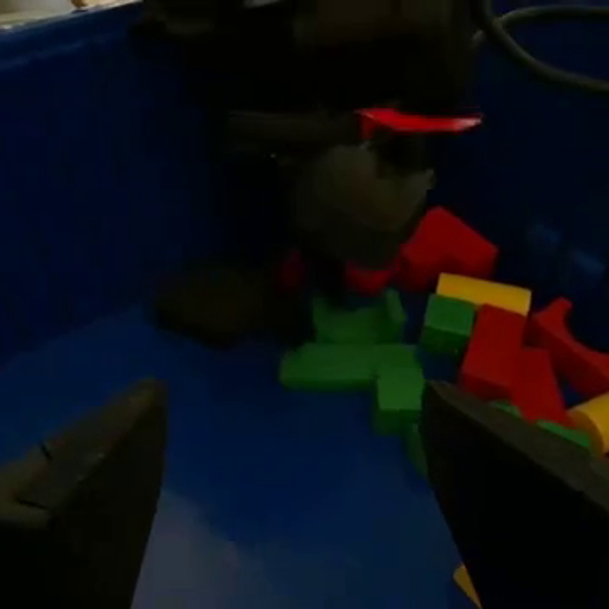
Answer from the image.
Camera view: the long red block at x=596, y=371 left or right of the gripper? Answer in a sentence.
In the photo, the long red block at x=596, y=371 is found to the right of the gripper.

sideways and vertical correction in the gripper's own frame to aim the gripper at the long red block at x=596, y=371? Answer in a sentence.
The sideways and vertical offset from the gripper's axis to the long red block at x=596, y=371 is 204 mm to the right and 97 mm down.

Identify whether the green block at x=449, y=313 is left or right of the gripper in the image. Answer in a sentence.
The side of the gripper that the green block at x=449, y=313 is on is the right.

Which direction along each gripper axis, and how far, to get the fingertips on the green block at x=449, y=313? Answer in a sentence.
Measured from the fingertips in the gripper's own frame, the green block at x=449, y=313 lies 126 mm to the right, 76 mm down and 243 mm forward.

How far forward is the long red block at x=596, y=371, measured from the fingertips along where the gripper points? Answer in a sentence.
Only counting the approach direction, the long red block at x=596, y=371 is forward of the fingertip plane by 200 mm.

